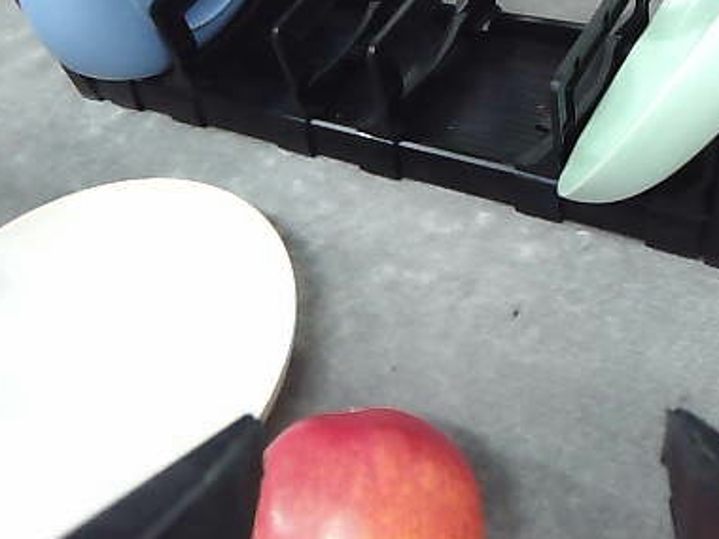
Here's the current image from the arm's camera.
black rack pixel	<464, 97>
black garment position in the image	can't see any black garment
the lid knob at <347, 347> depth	not in this picture
